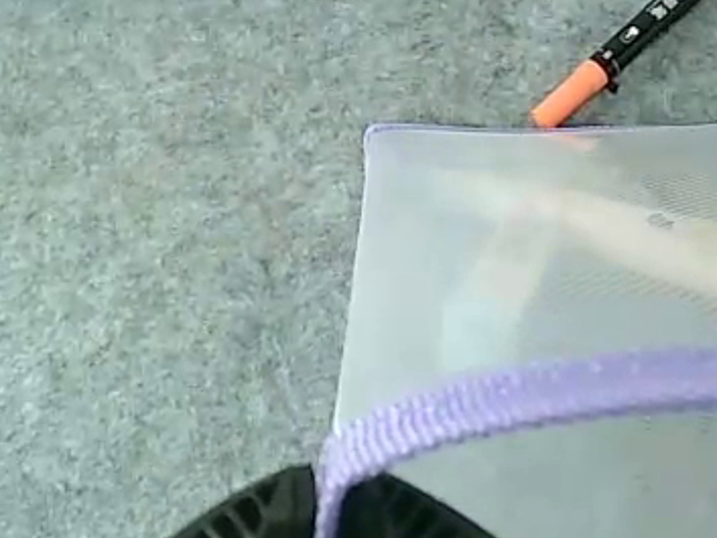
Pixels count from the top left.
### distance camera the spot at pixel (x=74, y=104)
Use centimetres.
I'd say 28.0 cm.

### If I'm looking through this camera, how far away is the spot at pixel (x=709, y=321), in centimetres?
23.2 cm from the camera.

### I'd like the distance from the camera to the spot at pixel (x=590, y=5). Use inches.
10.5 in.

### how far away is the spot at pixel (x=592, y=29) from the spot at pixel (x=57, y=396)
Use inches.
I'd say 7.4 in.

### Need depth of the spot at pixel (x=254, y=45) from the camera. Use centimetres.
27.5 cm, roughly.

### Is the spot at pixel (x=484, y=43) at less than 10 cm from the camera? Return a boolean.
false

